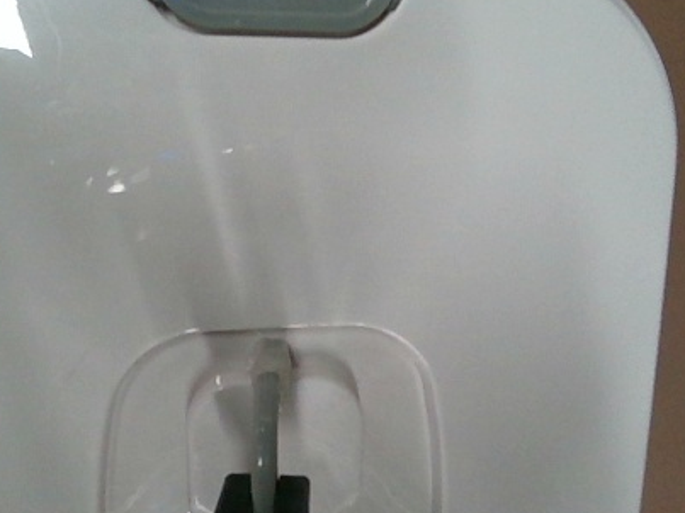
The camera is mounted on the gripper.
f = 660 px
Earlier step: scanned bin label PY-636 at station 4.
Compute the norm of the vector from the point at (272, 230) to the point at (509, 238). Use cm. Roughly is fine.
6
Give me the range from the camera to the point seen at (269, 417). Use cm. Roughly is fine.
14
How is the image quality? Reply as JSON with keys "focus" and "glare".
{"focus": "slightly soft", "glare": "some bright reflections"}
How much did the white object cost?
Can't tell from the photo.
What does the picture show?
A close view of a glossy white plastic surface with rounded corners, a molded recess near the bottom with a grey rod and dark gripper parts in front of it, and a grey-green piece at the top edge.
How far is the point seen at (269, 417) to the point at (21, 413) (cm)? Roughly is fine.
7
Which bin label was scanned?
The scanned bin label was PY-636.
